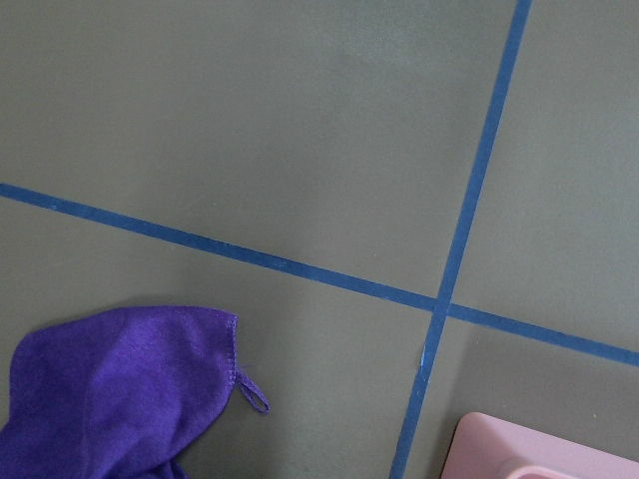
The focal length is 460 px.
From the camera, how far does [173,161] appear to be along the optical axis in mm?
332

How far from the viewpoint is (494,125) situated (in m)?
0.33

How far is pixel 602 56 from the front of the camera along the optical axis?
329 mm

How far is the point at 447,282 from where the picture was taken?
0.33 meters

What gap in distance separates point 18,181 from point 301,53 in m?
0.22

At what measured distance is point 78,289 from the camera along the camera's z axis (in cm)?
33.5

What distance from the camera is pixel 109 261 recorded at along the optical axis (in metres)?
0.33

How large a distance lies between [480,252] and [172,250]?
0.726 ft

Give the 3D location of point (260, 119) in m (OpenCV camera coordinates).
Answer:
(-0.043, -0.085, 0.331)

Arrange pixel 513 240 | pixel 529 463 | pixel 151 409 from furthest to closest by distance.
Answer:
pixel 513 240 > pixel 151 409 > pixel 529 463

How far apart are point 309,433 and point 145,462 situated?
0.11 m

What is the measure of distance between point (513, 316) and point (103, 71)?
1.126 feet

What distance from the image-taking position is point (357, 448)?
33.2cm

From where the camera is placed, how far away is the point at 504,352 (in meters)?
0.33

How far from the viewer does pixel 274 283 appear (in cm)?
33.2

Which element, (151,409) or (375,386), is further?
(375,386)

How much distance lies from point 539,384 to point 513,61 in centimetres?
23.2

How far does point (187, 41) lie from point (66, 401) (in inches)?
10.61

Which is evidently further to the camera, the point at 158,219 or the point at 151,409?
the point at 158,219

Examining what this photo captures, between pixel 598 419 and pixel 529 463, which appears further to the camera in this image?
pixel 598 419

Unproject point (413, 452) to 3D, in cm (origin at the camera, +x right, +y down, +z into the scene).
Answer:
(6.7, 15.4, 33.1)

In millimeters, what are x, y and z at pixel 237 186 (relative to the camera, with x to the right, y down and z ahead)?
(-60, -37, 332)

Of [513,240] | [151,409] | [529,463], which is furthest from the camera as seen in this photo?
[513,240]
